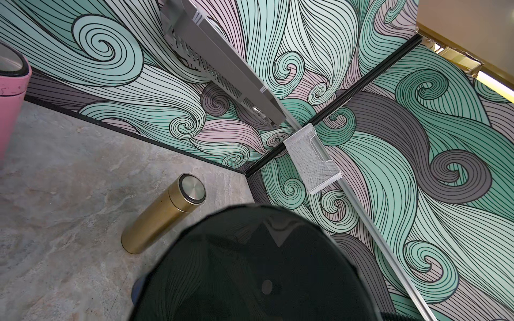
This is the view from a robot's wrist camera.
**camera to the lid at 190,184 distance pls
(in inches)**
Roughly 13.1 inches

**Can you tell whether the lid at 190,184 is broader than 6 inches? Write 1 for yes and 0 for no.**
0

